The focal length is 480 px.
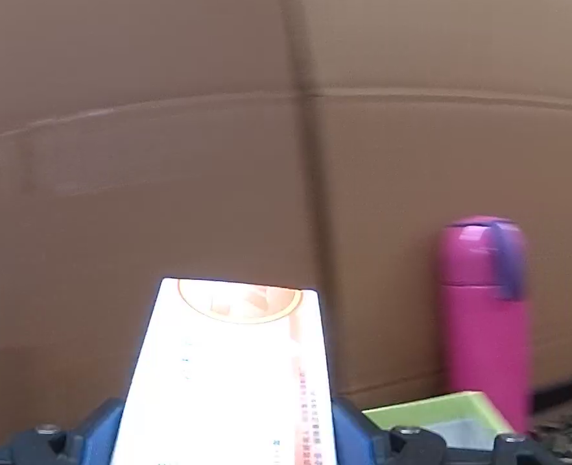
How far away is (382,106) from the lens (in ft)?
1.059

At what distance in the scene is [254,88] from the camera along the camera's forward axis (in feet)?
0.957

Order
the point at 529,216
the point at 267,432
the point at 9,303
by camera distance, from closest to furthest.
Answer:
1. the point at 267,432
2. the point at 9,303
3. the point at 529,216

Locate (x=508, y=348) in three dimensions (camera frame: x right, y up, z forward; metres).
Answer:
(0.166, -0.078, 0.320)

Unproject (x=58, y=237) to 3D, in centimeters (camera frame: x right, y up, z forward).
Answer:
(-13.2, 0.0, 26.0)

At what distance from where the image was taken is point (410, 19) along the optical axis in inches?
13.20

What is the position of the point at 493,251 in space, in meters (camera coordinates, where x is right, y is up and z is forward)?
(0.149, -0.009, 0.321)

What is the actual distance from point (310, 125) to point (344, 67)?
5.1 centimetres

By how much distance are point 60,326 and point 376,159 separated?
0.229m

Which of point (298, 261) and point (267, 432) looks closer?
point (267, 432)

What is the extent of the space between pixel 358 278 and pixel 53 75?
0.232 meters

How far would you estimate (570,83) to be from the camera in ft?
1.298

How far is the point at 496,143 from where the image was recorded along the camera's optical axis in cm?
36.0

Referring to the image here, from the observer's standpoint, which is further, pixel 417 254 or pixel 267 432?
pixel 417 254

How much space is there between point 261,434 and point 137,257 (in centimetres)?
19.2

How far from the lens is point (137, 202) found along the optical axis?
0.273m

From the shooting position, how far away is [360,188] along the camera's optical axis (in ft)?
1.034

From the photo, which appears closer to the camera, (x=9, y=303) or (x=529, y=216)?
(x=9, y=303)

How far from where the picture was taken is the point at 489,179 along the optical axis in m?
0.356

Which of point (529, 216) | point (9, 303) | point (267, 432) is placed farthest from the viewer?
point (529, 216)

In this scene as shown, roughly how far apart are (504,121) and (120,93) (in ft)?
0.966

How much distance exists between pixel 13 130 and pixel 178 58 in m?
0.108

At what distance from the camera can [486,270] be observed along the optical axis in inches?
12.59
